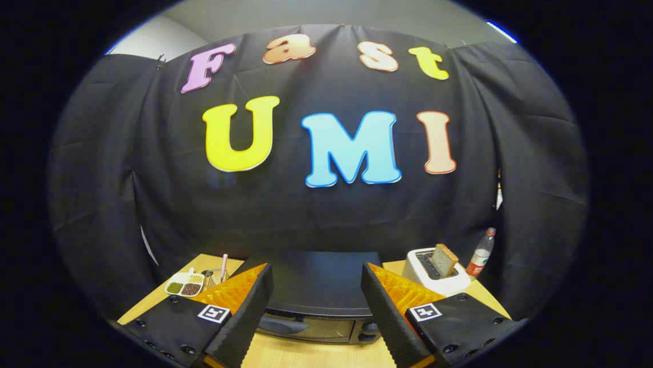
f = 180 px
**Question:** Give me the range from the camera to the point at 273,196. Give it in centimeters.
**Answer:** 65.1 cm, roughly.

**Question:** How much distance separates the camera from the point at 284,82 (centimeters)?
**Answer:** It's about 57.3 cm away.

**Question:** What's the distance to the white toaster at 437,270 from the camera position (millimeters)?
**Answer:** Roughly 323 mm from the viewpoint.

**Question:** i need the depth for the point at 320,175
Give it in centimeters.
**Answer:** Roughly 63.4 cm.

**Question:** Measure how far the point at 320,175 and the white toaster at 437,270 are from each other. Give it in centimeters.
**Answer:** Best guess: 49.8 cm.

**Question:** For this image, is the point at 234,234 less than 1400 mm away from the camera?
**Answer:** Yes.

